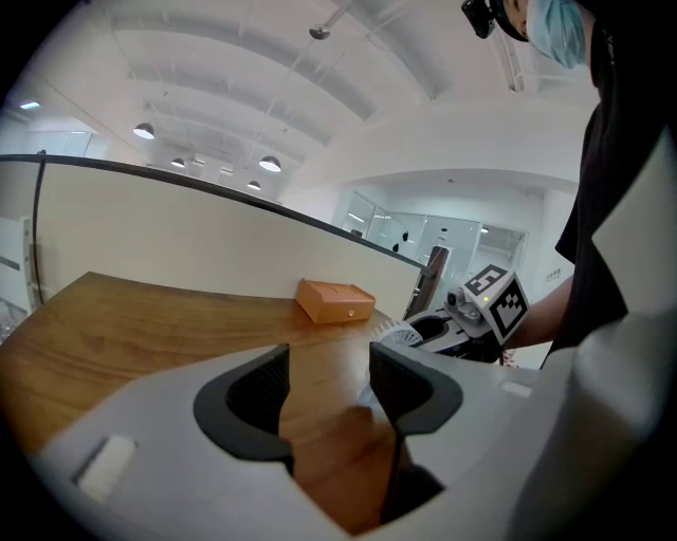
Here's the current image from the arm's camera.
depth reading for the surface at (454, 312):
0.2 meters
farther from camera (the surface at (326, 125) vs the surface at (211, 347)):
The surface at (326, 125)
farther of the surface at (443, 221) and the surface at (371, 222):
The surface at (371, 222)
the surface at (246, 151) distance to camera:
4.0 meters
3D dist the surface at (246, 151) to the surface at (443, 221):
6.0 meters
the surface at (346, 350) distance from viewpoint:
0.3 meters
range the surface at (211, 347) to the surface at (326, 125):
4.6 meters
